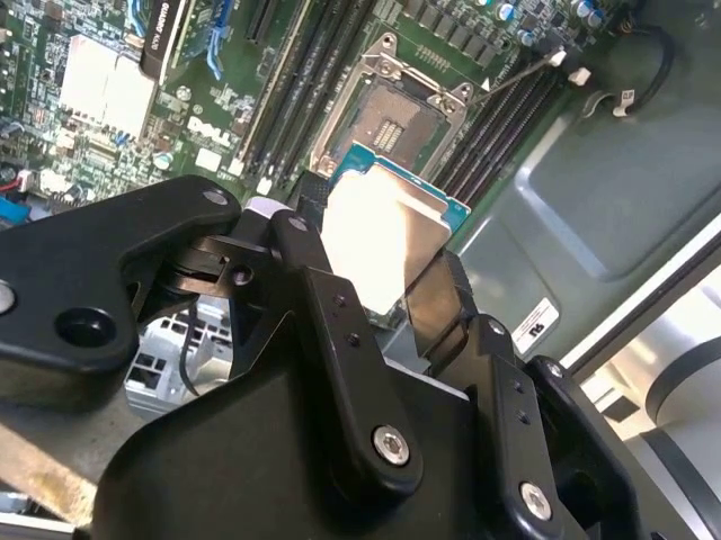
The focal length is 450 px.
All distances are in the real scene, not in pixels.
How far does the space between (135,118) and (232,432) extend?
25.7 centimetres

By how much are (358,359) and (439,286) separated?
0.073 m

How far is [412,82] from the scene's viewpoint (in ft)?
0.870

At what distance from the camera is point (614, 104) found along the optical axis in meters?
0.245

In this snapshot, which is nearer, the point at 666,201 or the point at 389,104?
the point at 666,201

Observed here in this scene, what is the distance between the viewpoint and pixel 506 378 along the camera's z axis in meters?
0.096

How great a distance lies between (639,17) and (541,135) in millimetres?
79

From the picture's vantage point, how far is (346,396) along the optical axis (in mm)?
68

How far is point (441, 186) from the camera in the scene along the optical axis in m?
0.303

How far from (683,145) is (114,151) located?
0.312 metres

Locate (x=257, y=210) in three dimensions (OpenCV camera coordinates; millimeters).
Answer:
(-27, -16, 119)

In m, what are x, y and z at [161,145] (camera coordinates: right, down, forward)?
(-0.123, -0.077, 0.276)

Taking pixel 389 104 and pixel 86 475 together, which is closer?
pixel 86 475

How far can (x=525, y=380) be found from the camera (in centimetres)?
10.0

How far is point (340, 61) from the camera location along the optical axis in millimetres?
257

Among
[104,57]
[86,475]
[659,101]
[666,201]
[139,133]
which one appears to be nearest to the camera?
[86,475]

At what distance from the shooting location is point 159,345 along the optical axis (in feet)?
1.067

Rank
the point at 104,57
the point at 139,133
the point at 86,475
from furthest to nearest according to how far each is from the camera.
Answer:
the point at 139,133
the point at 104,57
the point at 86,475

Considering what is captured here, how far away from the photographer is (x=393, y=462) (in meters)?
0.062

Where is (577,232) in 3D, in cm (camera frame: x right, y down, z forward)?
(11.6, -2.0, 23.7)

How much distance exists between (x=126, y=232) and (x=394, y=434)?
57mm

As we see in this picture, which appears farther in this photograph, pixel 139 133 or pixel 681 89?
pixel 139 133
